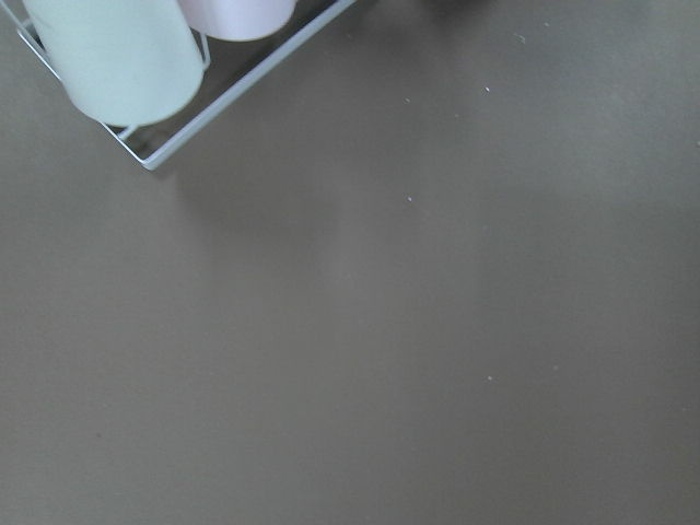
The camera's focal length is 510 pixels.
Of point (671, 160) and point (42, 478), the more remote from the camera is point (671, 160).
From where the picture was taken, point (423, 56) is about 15.8 inches away.
The image puts point (476, 281) at a depth of 14.8 inches.
Relative to the camera, point (413, 419) sits at a depth of 14.0 inches.
Looking through the camera, point (194, 353) is about 13.7 inches away.
From the viewpoint of this photo, point (605, 340) is 14.9 inches away.
